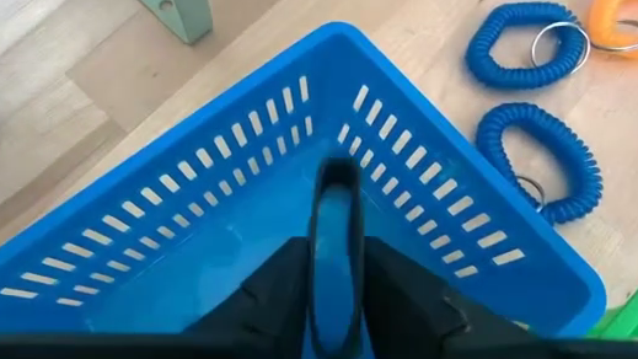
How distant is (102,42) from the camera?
18.7 centimetres

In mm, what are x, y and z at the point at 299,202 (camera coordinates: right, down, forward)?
(-9, 10, 166)

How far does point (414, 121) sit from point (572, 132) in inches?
4.16

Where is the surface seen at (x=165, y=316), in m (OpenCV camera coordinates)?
(-0.060, 0.054, 0.151)

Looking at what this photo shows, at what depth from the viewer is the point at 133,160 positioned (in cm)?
11.2

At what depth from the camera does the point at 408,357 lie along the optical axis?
0.07 m

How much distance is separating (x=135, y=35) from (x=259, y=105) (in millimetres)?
104

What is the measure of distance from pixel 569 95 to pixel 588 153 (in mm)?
34

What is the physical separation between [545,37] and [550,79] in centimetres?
3.2

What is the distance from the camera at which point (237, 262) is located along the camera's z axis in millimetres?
157

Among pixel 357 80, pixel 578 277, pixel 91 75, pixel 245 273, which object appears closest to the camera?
pixel 578 277

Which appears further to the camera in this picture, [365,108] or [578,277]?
[365,108]

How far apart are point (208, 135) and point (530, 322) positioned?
0.11 m

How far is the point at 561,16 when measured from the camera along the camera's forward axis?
19.5 cm

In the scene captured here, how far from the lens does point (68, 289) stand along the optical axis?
13.1 centimetres

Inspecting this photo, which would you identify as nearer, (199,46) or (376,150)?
(376,150)

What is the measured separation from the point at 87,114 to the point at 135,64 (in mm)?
33

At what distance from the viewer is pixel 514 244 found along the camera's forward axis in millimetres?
120

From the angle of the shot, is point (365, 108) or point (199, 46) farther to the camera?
point (199, 46)

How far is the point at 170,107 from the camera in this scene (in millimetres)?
179

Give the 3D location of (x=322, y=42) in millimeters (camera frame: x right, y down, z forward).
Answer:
(1, -43, 127)

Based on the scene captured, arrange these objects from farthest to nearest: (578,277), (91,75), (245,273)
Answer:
1. (91,75)
2. (245,273)
3. (578,277)

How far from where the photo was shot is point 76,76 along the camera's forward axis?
181mm
